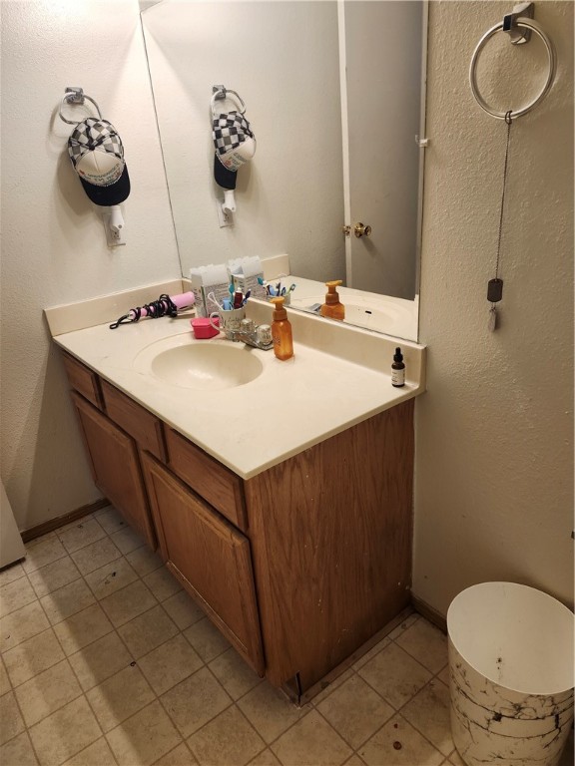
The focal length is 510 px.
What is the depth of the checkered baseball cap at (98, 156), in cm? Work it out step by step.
Endpoints: (88, 116), (111, 207)
Real size ≈ 32.0 cm
Size in the image = √((111 - 88)² + (207 - 116)²) = 94 px
Distance from the camera = focal length × real size / size in the image = 510 × 32.0 / 94 = 173.6 cm
